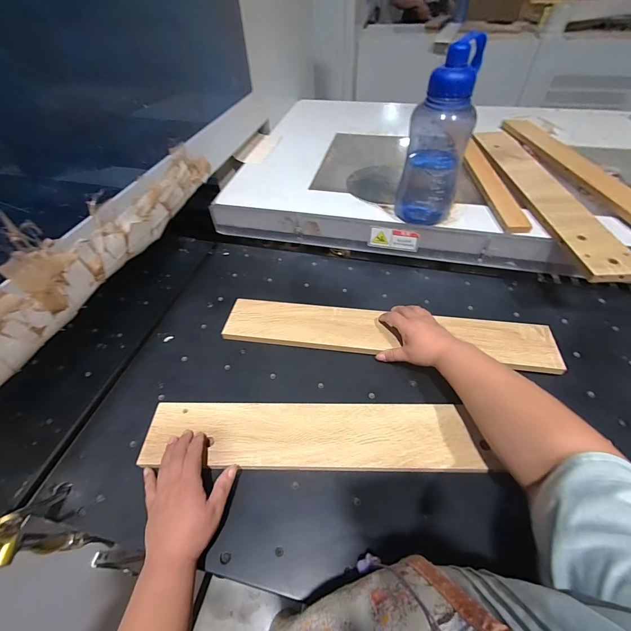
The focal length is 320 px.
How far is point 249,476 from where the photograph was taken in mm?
417

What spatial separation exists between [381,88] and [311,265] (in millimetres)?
1926

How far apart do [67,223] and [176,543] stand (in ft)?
1.303

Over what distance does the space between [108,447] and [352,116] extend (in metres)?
1.125

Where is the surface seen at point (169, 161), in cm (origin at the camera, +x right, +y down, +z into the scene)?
(-25.1, -26.5, 54.3)

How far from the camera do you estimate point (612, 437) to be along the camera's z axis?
452 millimetres

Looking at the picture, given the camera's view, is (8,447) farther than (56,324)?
Yes

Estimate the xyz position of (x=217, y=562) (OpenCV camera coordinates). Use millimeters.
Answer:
(-113, 286, 366)

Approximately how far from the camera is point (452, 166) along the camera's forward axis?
0.530m

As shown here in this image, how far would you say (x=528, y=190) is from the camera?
0.658 m

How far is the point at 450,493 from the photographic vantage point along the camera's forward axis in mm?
396

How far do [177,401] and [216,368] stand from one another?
0.079m

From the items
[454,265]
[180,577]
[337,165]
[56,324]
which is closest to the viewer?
[180,577]

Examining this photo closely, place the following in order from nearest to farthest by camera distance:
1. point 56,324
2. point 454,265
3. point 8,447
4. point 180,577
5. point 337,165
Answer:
point 180,577, point 56,324, point 8,447, point 454,265, point 337,165

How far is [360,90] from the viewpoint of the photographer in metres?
2.050

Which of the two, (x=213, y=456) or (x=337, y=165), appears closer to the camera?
(x=213, y=456)

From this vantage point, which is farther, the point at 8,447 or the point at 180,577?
the point at 8,447

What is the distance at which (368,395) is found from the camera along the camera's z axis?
49.6 centimetres

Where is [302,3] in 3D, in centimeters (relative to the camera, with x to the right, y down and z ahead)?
(-4.4, -102.8, 103.9)

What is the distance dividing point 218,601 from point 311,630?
1.086 meters

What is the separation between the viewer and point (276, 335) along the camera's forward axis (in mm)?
557

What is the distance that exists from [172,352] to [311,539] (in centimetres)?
37.3

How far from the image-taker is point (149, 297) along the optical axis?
65.7 centimetres
